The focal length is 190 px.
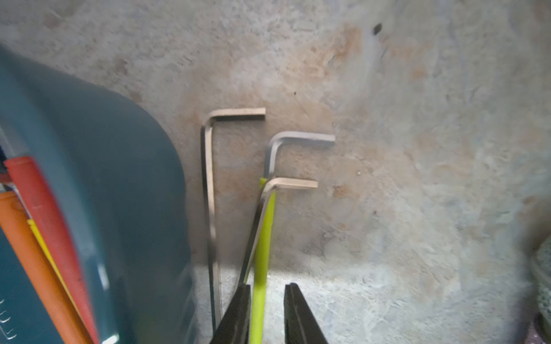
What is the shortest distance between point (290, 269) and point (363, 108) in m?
0.088

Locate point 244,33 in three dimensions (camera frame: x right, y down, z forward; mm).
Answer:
(-11, -60, 86)

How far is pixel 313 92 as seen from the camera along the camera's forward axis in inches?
3.52

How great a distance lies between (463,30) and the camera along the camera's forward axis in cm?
8.1

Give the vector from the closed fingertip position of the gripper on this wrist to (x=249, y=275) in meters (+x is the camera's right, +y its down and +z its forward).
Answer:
(-0.011, 0.001, 0.017)

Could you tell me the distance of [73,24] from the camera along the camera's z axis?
88 millimetres

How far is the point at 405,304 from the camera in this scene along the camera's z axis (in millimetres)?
113

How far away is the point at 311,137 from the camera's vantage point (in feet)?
0.308

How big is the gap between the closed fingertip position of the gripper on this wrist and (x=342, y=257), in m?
0.044

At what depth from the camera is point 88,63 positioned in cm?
9.2

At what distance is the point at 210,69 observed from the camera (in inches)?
3.53

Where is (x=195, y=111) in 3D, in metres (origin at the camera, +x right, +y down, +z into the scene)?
(-0.035, -0.031, 0.094)

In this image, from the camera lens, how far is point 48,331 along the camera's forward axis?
0.397 feet

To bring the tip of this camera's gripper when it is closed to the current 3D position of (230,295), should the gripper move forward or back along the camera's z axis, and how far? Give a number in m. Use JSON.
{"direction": "forward", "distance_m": 0.022}

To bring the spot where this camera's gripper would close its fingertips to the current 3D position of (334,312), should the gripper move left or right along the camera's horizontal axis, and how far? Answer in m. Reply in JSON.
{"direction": "right", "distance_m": 0.039}

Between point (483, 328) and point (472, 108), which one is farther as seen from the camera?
point (483, 328)

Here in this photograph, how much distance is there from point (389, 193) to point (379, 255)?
0.110ft

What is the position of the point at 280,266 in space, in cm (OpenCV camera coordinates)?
(0.7, 4.6, 11.1)

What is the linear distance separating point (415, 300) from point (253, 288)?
94 millimetres

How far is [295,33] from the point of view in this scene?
0.085 meters

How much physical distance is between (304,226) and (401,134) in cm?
6.3

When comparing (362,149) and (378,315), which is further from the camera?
(378,315)

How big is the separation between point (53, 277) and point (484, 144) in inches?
9.28
